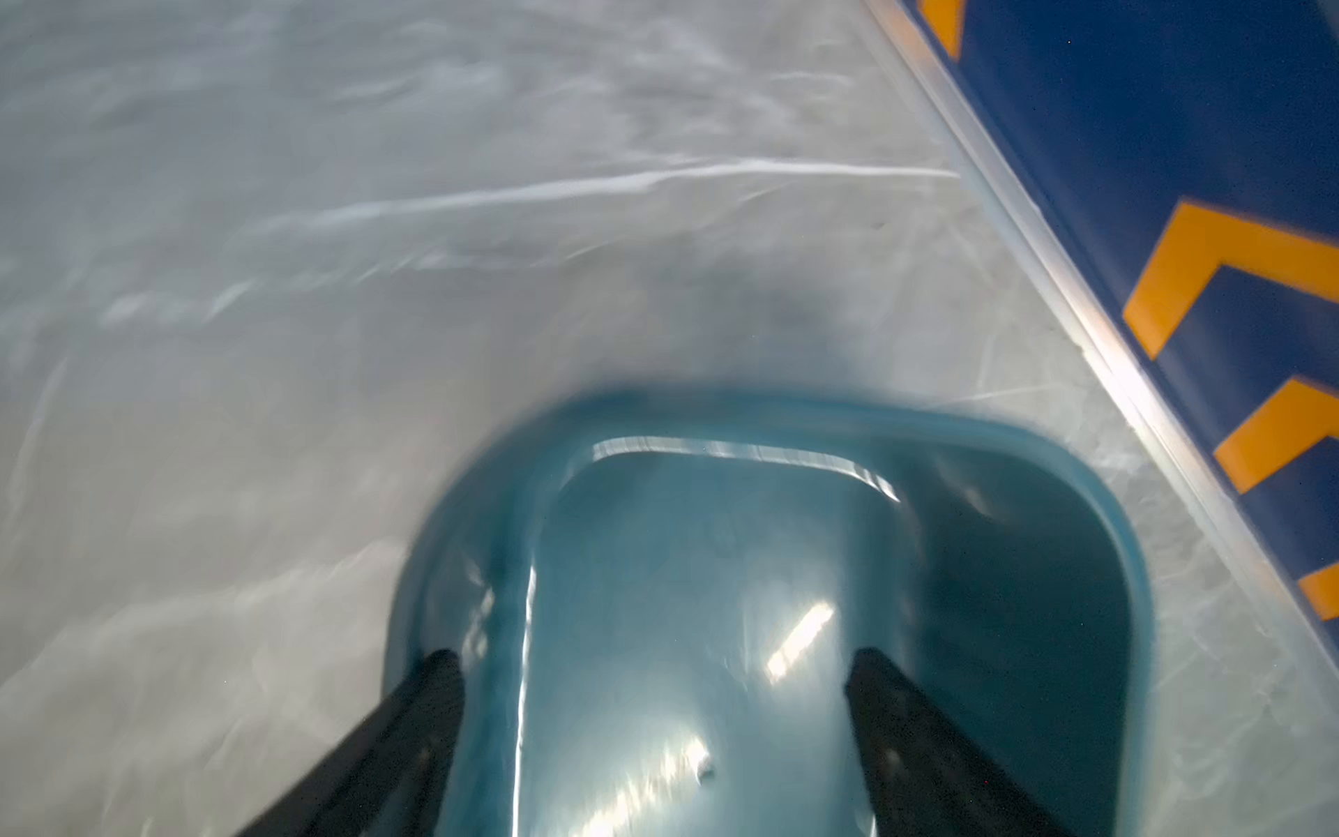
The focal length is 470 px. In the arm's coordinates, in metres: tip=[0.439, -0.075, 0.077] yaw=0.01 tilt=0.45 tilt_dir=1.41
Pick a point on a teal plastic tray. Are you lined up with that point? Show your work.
Teal plastic tray: pixel (657, 568)
Spot straight below the gripper: (634, 565)
Error right in the picture ≈ 0.007 m
Error up in the picture ≈ -0.001 m
Picture right, in the arm's axes = (cos(yaw), sin(yaw)) = (cos(0.01), sin(0.01)) = (1.000, 0.010)
Picture up, in the arm's axes = (-sin(yaw), cos(yaw)) = (-0.010, 1.000)
Move = error right * picture right + error up * picture up = 0.007 * (1.000, 0.010) + (-0.001) * (-0.010, 1.000) = (0.007, -0.001) m
New position = tip + move = (0.439, -0.075) + (0.007, -0.001) = (0.446, -0.076) m
Length of the move = sqrt(0.007^2 + (-0.001)^2) = 0.007 m
Lined up (within 0.02 m)? 0.007 < 0.02, so yes
